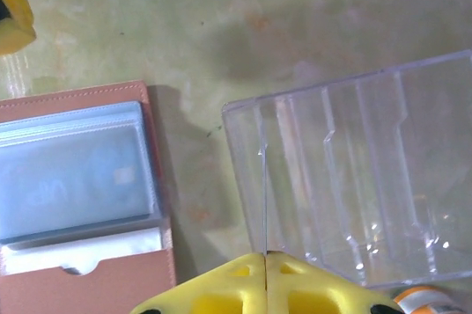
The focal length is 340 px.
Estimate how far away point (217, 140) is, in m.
0.21
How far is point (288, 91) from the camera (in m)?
0.21
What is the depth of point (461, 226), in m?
0.22
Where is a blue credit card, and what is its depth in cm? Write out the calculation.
Pixel: (59, 174)
Edges: (52, 114), (74, 233)
Apparent span = sqrt((74 - 52)**2 + (233 - 114)**2) = 121 px
Physical span ~ 6.9 cm
Depth = focal length * physical span / apparent span = 340 * 6.9 / 121 = 19.4 cm
